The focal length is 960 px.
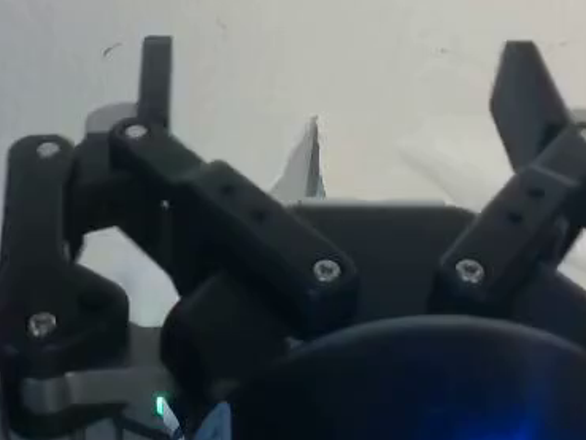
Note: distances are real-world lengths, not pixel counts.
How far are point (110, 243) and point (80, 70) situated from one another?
17.9 cm

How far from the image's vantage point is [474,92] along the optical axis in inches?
26.70

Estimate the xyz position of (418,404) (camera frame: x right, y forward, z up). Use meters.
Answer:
(0.014, 0.110, -0.021)

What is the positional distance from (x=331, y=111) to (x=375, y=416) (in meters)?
0.589

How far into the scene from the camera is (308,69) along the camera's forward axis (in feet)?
2.164

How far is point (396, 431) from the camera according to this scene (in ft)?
0.354

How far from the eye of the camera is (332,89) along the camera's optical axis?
0.674 m

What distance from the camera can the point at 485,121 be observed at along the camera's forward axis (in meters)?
0.698

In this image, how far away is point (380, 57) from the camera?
0.654 meters

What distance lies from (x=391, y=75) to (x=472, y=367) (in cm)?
56.6

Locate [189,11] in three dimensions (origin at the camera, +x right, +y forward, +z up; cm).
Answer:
(-6.7, 62.2, 13.6)

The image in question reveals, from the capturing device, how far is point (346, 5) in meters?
0.621

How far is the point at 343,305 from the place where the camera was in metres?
0.135

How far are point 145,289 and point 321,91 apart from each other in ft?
0.860

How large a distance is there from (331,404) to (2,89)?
1.987 ft

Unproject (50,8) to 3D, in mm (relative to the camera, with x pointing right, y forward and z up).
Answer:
(-158, 617, 138)

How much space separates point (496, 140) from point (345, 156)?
0.355ft

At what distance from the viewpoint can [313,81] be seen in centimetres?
66.8
